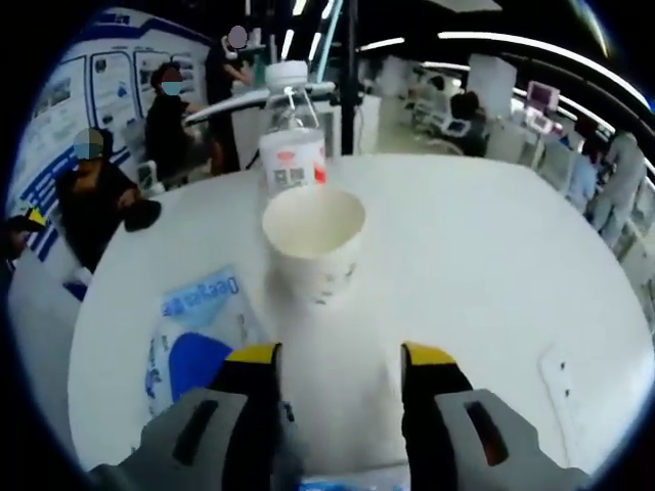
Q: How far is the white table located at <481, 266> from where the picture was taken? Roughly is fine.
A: approx. 21 cm
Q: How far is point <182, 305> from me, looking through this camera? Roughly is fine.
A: approx. 16 cm
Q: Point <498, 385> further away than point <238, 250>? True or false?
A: false
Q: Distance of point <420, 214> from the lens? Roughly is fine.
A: approx. 27 cm
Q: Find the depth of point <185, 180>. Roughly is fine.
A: approx. 126 cm
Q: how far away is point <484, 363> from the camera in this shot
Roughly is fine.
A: approx. 13 cm
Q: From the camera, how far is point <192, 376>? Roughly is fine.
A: approx. 11 cm
